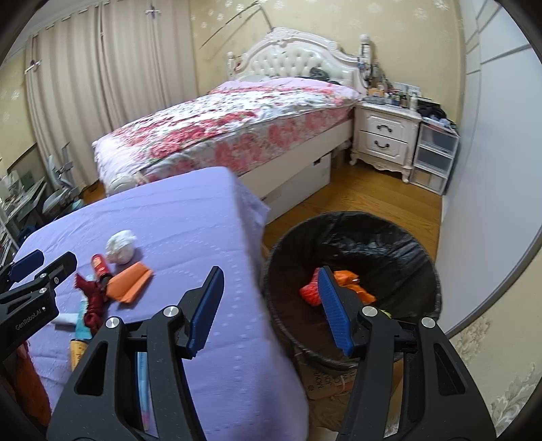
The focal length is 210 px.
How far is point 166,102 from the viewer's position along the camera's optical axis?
2351 millimetres

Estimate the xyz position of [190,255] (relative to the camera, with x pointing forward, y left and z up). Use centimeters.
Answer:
(22.4, 9.2, -4.2)

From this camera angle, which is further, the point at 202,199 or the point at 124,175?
the point at 124,175

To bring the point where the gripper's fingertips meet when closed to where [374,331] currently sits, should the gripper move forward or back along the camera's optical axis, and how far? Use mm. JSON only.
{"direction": "back", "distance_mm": 68}

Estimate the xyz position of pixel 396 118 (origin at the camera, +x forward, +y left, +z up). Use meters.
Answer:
(1.195, -0.909, 0.731)

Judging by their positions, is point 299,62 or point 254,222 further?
point 299,62

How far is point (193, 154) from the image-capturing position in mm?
625

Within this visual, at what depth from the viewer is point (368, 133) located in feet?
4.62

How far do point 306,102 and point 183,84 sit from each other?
7.978 feet

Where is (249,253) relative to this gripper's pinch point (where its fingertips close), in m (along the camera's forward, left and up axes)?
(0.106, 0.026, -0.002)

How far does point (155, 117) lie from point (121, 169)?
3.524 ft

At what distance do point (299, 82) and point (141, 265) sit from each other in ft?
5.83

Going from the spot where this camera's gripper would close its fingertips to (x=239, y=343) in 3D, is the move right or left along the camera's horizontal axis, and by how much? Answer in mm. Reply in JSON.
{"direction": "left", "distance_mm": 27}

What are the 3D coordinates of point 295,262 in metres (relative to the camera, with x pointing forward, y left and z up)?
(0.356, -0.041, -0.075)

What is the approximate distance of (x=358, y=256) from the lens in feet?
1.14

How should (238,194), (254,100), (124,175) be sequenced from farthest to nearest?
(254,100)
(124,175)
(238,194)

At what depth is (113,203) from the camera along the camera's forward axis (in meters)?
0.35

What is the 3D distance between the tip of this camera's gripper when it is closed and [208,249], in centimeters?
12.3

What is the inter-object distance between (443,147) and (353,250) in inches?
57.84

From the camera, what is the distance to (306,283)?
36.4 centimetres

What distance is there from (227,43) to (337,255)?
3.19m

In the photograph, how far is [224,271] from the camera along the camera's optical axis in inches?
8.03

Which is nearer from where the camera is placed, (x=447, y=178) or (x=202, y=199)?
(x=202, y=199)

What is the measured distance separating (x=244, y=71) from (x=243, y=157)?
7.165 ft

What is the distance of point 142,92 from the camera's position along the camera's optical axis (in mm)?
1996

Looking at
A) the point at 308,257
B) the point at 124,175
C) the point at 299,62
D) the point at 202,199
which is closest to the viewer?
the point at 202,199

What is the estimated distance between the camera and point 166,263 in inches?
8.54
